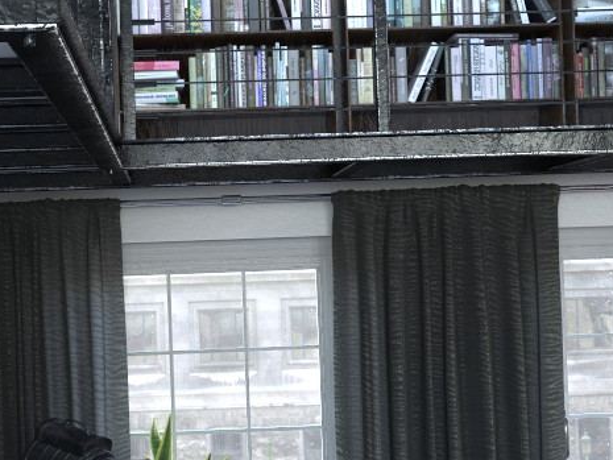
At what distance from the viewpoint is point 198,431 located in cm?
490

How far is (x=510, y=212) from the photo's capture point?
15.9 ft

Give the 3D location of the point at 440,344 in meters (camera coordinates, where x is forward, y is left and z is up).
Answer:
(4.81, -0.55, -0.47)

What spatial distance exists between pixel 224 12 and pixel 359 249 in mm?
1090

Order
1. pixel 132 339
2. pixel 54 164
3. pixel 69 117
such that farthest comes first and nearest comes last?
pixel 132 339 > pixel 54 164 > pixel 69 117

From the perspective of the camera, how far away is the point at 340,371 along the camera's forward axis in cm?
478

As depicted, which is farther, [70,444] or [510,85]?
[510,85]

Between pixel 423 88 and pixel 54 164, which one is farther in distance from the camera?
pixel 423 88

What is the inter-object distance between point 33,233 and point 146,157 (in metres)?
0.96

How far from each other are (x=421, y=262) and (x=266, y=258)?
0.65m

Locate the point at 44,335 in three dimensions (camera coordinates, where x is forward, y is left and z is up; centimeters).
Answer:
(463, 106, -42)

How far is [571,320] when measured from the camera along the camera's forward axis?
5.12m

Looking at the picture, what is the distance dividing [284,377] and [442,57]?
1.48 metres

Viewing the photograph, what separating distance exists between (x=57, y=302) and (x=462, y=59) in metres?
1.87

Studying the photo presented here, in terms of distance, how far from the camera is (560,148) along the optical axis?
4.03m

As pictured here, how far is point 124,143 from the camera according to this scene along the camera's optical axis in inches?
151

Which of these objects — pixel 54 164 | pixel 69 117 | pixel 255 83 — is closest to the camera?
pixel 69 117

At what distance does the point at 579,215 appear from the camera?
499cm

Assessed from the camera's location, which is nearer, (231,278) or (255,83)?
(255,83)

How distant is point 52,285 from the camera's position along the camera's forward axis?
4618 millimetres

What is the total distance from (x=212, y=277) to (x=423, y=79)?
1.20m

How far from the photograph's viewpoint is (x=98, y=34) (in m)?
3.26

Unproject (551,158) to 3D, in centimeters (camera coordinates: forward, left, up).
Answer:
(489, -100, 29)
